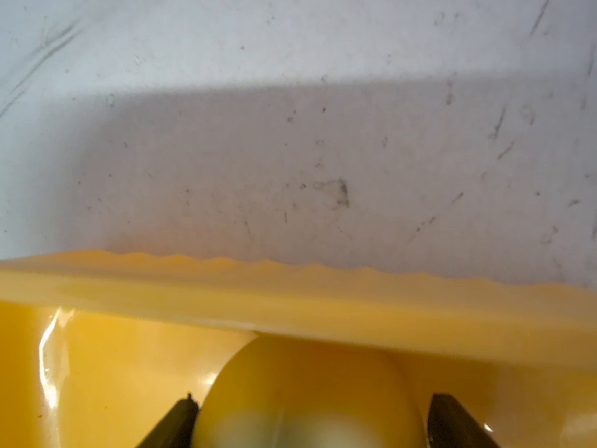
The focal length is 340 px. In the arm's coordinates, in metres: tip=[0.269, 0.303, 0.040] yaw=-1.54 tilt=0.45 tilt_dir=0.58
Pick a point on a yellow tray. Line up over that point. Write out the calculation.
Yellow tray: at (5, 373)
Spot straight below the gripper: (313, 417)
Gap right in the image ≈ -0.126 m
Gap up in the image ≈ -0.009 m, after correcting for the viewing angle (in raw pixels, the point is above the landing spot)
Image right, in the arm's axes = (cos(yaw), sin(yaw)) = (cos(-1.54), sin(-1.54)) = (0.031, -1.000)
Image up, in the arm's axes = (-sin(yaw), cos(yaw)) = (1.000, 0.031)
Move = gap right × image right + gap up × image up = -0.126 × (0.031, -1.000) + (-0.009) × (1.000, 0.031) = (-0.013, 0.126) m
Goal = tip + move = (0.269, 0.303) + (-0.013, 0.126) = (0.256, 0.429) m
Distance to move = √((-0.013)² + 0.126²) = 0.127 m
Already lined up (within 0.02 m)? 0.127 ≥ 0.02, so no
